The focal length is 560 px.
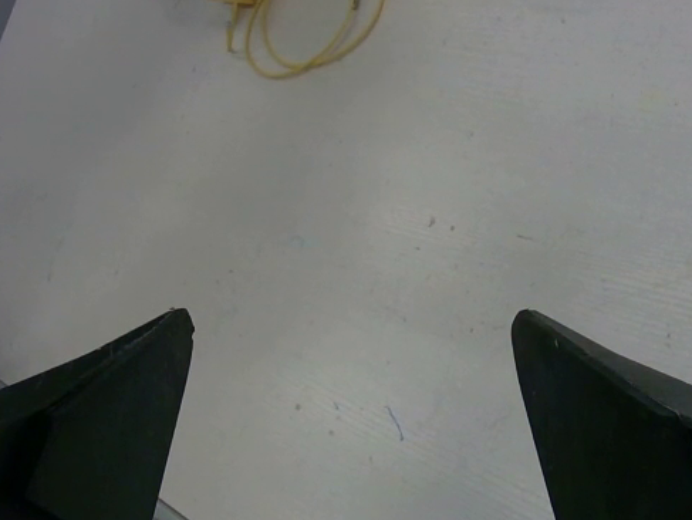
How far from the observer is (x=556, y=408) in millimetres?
117

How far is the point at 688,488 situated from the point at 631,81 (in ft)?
1.055

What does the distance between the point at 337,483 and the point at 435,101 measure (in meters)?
0.270

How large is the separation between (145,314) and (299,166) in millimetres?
188

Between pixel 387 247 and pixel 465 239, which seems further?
pixel 387 247

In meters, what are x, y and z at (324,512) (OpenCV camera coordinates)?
(-0.014, 0.168, 0.373)

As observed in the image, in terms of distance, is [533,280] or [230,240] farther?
[230,240]

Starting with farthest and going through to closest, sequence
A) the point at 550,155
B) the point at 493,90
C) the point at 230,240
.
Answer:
the point at 230,240 → the point at 493,90 → the point at 550,155

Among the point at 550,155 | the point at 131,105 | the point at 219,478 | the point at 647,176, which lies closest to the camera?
the point at 647,176

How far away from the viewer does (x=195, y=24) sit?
20.89 inches

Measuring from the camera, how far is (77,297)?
0.534 metres

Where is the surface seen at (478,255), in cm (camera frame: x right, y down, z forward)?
(8.5, -0.3, 35.7)

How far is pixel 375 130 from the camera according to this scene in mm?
411

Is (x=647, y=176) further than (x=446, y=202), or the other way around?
(x=446, y=202)

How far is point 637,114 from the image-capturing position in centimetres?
32.7

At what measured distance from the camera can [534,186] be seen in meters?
0.348

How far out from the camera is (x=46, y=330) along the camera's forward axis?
0.546 meters

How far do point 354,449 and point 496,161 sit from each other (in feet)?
0.695

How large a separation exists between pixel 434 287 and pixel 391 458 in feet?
0.370

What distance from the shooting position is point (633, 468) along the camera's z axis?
3.36 inches

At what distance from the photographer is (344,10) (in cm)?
44.8

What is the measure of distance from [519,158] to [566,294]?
0.303 feet

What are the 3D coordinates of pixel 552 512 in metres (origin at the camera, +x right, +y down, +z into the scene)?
(0.115, 0.141, 0.308)
